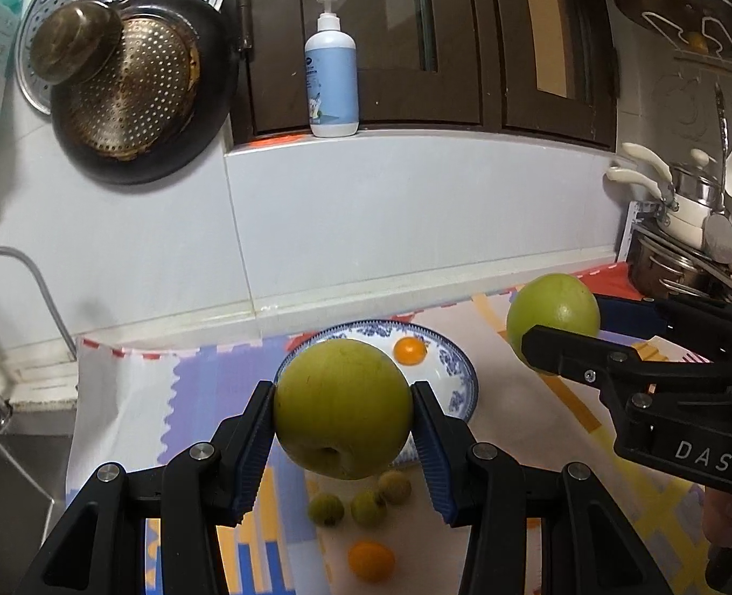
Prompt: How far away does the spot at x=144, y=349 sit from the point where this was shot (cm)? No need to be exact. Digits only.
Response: 37

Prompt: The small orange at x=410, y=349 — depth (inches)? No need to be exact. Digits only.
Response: 15

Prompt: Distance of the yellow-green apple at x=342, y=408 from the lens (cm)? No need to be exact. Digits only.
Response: 9

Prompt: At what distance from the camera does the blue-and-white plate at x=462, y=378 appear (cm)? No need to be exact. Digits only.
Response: 34

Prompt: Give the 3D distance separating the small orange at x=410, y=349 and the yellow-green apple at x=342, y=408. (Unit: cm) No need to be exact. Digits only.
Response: 29

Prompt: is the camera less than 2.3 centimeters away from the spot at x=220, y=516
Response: Nope.

